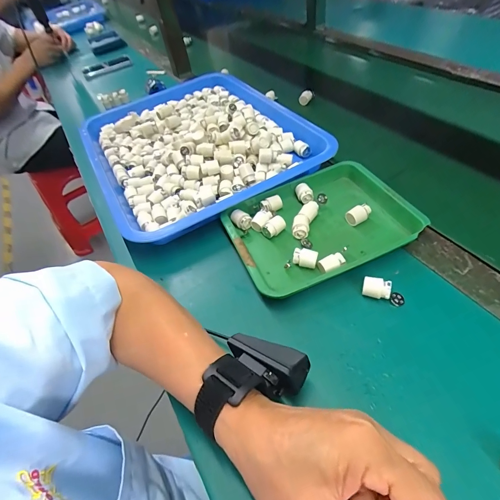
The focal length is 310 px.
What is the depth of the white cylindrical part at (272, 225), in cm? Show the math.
Edge pixels: (263, 235), (283, 219)
True size ≈ 3.3 cm
Apparent size = √((283 - 263)² + (235 - 219)²) = 26 px
Distance from the camera = focal length · true size / apparent size = 310 · 3.3 / 26 = 39.3 cm
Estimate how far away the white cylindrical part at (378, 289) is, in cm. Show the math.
Edge pixels: (362, 286), (391, 290)
True size ≈ 3.1 cm
Apparent size = √((391 - 362)² + (290 - 286)²) = 29 px
Distance from the camera = focal length · true size / apparent size = 310 · 3.1 / 29 = 33.1 cm
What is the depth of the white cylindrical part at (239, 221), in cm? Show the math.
Edge pixels: (230, 214), (251, 226)
True size ≈ 3.2 cm
Apparent size = √((251 - 230)² + (226 - 214)²) = 24 px
Distance from the camera = focal length · true size / apparent size = 310 · 3.2 / 24 = 41.3 cm
